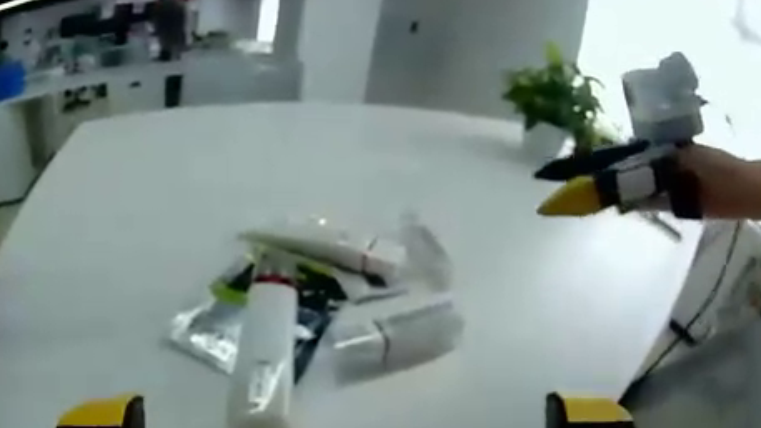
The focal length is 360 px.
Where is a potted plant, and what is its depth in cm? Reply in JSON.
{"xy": [557, 104], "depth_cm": 82.0}
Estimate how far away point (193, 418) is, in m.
0.209
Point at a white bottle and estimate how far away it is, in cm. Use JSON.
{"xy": [263, 370], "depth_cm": 20.7}
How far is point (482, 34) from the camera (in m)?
2.296
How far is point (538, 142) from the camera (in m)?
0.910
